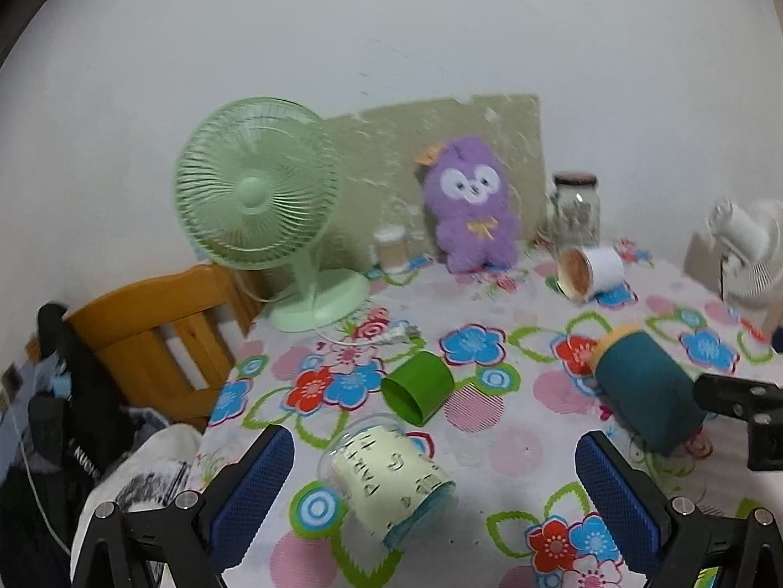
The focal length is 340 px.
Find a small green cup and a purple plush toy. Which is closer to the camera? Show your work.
Small green cup: at (418, 387), depth ≈ 27.5 cm
Purple plush toy: at (474, 205), depth ≈ 48.7 cm
Depths: 27.5 < 48.7
Answer: small green cup
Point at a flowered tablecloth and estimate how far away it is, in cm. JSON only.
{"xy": [485, 443], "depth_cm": 26.8}
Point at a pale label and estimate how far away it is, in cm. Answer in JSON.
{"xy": [388, 481], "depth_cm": 18.2}
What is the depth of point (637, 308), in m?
0.385
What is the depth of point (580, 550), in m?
0.175
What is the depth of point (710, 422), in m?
0.224
